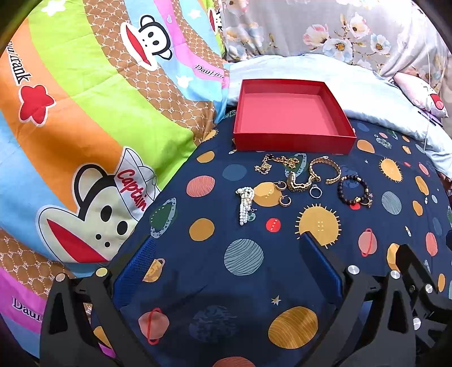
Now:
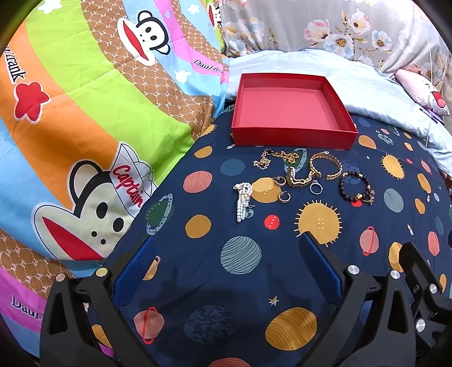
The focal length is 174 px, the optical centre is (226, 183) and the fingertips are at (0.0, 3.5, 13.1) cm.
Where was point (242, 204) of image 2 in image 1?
[244, 207]
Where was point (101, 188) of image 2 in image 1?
[106, 191]
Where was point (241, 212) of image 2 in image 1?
[244, 215]
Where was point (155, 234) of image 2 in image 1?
[159, 237]
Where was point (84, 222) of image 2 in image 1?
[88, 225]
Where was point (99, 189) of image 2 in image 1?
[104, 193]
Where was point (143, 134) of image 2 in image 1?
[146, 139]
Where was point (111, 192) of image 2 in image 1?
[115, 195]
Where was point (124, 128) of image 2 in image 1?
[127, 132]
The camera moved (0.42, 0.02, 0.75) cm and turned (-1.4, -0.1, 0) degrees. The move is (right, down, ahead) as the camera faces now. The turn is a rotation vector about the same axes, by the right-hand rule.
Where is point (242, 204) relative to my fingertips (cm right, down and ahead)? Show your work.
Same point in image 1: (244, 207)
Lens distortion: small
Corrected for the turn = (244, 207) rotated by (1.4, 0.1, 0) degrees = (244, 203)
Shift in x = 244 - 242 = 2 px, too small to triangulate
Depth: about 22.3 cm
Right of the camera = (x - centre x) * depth / focal length = (242 - 226) * 22.3 / 174 = 2.1 cm
Down from the camera = (y - centre y) * depth / focal length = (204 - 183) * 22.3 / 174 = 2.7 cm
From the fingertips = (right, down, depth) - fingertips = (2.1, 2.7, 22.3) - (0.0, 3.5, 13.1) = (2.1, -0.8, 9.2) cm
Is that point where the fingertips would close? no
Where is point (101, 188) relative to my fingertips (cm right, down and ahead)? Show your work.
Same point in image 1: (106, 191)
Lens distortion: too large to triangulate
Depth: about 21.2 cm
Right of the camera: about -18.6 cm
Down from the camera: about 0.8 cm
From the fingertips = (right, down, depth) - fingertips = (-18.6, 0.8, 21.2) - (0.0, 3.5, 13.1) = (-18.6, -2.7, 8.1) cm
Is that point where the fingertips would close? no
